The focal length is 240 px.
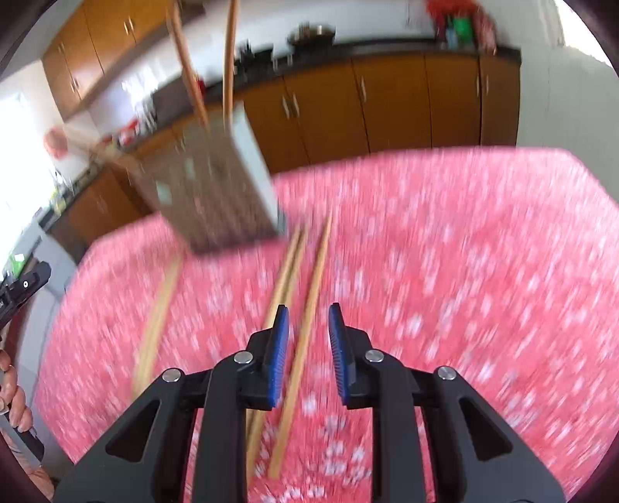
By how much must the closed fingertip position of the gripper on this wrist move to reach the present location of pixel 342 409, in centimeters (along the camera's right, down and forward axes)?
(2.3, 7.4, 1.1)

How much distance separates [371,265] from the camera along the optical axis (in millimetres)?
218

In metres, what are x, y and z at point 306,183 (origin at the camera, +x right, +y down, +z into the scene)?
(-0.004, -0.100, 0.344)

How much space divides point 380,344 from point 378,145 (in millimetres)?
1423

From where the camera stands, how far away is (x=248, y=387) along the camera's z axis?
66 mm

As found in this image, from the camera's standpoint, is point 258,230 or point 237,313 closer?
point 237,313

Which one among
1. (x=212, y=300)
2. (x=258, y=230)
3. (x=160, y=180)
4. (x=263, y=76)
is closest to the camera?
(x=160, y=180)

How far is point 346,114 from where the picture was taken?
1191mm

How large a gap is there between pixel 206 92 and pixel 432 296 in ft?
6.752

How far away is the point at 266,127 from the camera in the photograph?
4.132 feet

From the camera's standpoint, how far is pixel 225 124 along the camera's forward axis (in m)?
0.169

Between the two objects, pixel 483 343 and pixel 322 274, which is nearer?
pixel 483 343

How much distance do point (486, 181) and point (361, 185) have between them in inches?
7.17

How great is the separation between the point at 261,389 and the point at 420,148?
5.294 ft

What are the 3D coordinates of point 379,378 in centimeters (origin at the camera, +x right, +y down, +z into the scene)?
(2.2, 4.0, 6.6)

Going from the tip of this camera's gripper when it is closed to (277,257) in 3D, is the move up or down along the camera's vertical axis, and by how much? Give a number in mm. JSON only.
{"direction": "up", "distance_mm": 30}

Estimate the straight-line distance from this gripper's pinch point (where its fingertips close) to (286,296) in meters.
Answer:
0.091

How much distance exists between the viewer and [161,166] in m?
0.189

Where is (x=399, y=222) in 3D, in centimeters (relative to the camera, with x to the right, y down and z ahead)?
(9.9, -3.2, 24.6)

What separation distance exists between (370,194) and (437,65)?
4.271 ft

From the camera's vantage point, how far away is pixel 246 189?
0.223 meters

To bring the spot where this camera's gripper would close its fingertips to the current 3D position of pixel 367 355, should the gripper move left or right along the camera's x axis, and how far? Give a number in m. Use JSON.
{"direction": "right", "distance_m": 0.020}

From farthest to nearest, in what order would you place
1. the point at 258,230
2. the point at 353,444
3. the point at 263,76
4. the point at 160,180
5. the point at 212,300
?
the point at 263,76, the point at 258,230, the point at 212,300, the point at 160,180, the point at 353,444

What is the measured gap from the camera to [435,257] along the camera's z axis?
0.664 ft

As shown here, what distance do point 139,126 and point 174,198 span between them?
2.258m

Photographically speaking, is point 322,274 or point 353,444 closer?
point 353,444

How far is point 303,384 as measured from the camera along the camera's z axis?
160mm
